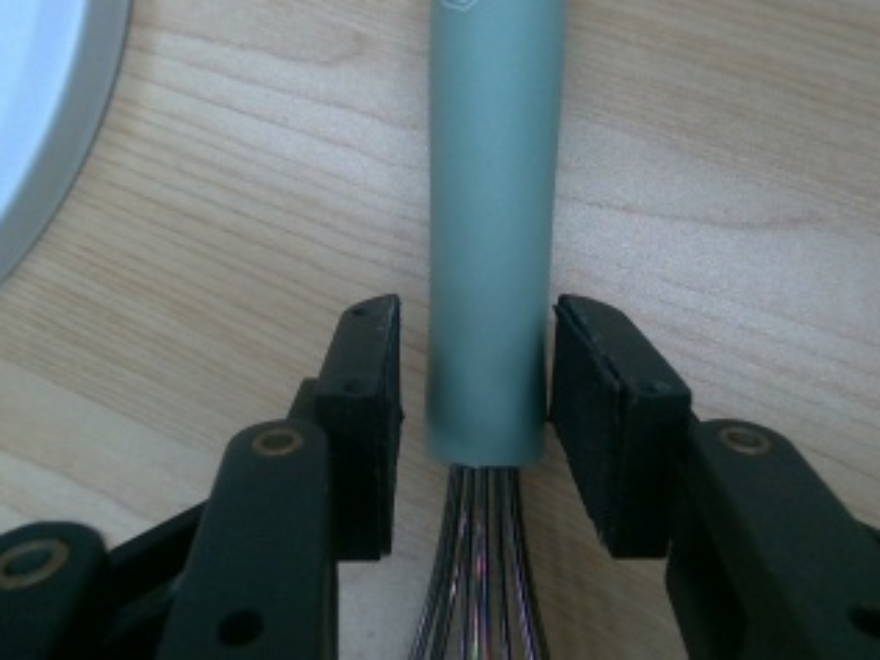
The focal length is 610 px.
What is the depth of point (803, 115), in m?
0.119
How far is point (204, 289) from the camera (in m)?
0.133
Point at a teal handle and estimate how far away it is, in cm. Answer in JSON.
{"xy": [495, 29], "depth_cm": 8.6}
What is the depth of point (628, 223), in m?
0.123
